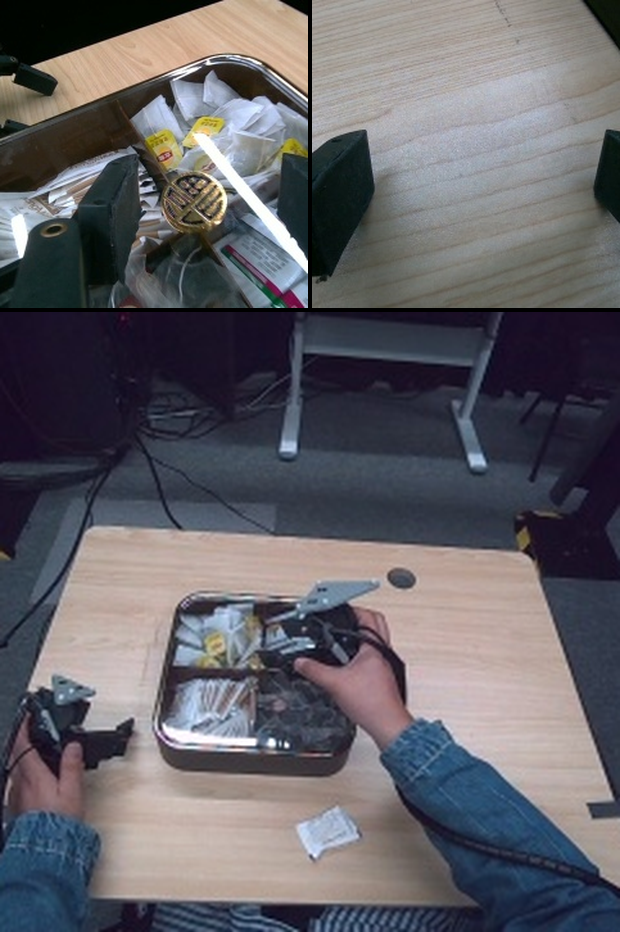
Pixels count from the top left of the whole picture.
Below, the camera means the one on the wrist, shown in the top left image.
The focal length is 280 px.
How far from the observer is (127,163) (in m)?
0.10

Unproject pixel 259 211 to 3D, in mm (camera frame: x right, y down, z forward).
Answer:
(68, 37, 173)

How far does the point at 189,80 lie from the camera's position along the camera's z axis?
0.815 feet

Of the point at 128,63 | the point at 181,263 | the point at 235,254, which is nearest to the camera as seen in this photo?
the point at 181,263

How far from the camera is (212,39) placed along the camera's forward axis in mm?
376

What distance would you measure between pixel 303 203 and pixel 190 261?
0.08 meters

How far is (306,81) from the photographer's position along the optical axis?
303 mm

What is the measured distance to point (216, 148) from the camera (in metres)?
0.19

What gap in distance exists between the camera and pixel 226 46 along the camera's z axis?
1.184 ft

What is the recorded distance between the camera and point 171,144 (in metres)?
0.22

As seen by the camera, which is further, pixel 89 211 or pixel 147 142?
pixel 147 142

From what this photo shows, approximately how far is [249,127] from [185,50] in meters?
0.20

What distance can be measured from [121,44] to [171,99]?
19.0cm

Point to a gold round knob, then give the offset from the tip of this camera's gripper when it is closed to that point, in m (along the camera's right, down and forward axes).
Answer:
(194,203), offset (-0.001, 0.018, 0.026)

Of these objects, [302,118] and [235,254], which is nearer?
[235,254]

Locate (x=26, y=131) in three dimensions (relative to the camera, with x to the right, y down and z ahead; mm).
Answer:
(-93, -17, 217)

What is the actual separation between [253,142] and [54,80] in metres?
0.24

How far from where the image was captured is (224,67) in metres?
0.25
